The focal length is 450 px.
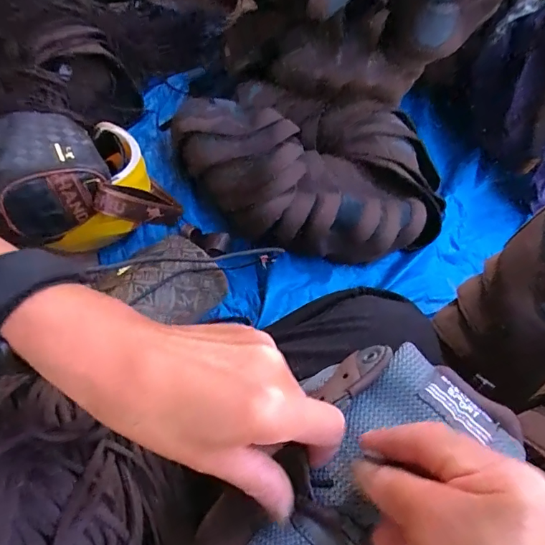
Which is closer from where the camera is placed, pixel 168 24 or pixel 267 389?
pixel 267 389

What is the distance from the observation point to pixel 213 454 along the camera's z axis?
19.0 centimetres

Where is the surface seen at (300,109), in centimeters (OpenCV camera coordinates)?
(5.4, -30.8, 84.9)

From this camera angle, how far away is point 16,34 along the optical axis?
0.898m

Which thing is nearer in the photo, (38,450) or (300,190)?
(38,450)

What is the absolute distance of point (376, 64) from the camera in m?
0.812

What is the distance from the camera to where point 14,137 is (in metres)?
0.690

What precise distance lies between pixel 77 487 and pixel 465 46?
1020 mm

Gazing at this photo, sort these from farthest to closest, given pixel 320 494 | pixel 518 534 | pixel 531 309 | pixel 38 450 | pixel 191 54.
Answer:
pixel 191 54 > pixel 531 309 > pixel 38 450 > pixel 320 494 > pixel 518 534

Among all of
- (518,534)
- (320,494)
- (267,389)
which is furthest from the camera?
(320,494)

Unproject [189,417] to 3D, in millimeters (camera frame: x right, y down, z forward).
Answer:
(-33, 58, 179)

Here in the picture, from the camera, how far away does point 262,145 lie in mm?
800

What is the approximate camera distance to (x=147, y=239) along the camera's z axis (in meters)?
0.780

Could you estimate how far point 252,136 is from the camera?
81.9cm

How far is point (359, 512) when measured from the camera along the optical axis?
0.215 metres

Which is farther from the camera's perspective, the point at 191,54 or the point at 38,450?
the point at 191,54

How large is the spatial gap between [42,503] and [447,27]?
84.8cm

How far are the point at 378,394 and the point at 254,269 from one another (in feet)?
1.771

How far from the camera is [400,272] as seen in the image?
2.672 ft

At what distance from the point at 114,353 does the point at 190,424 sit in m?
0.043

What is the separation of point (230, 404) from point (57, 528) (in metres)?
0.137

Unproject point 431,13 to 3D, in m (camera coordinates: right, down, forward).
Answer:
(0.261, -0.425, 0.738)

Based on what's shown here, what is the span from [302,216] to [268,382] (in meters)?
0.566
